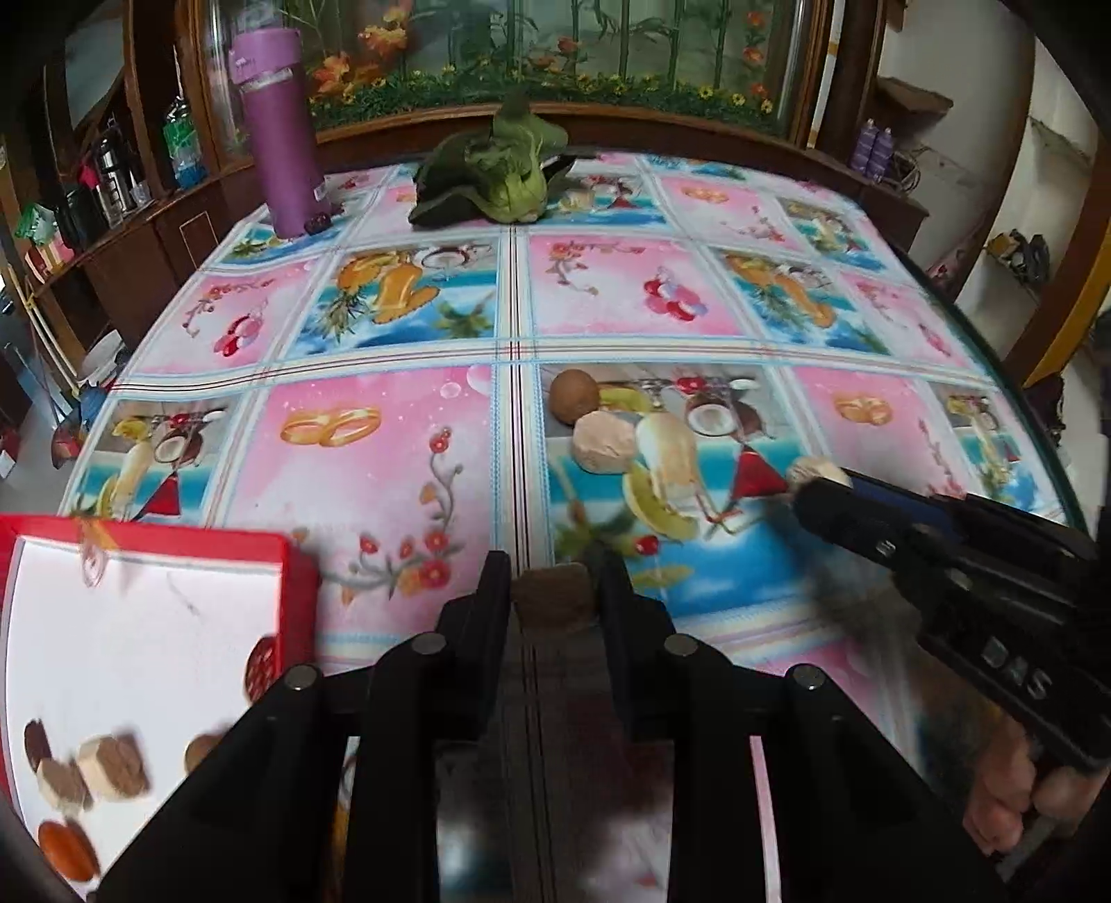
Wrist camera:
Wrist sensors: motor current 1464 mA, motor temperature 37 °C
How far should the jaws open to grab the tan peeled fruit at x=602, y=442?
The tan peeled fruit at x=602, y=442 measures 1.0 inches across.
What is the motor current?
The motor current is 1464 mA.
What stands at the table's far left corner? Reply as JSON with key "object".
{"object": "purple bottle"}
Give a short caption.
Gripper over a patterned tablecloth
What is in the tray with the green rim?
The tray's rim is red, not green, and it holds several small brown, tan and reddish pieces.
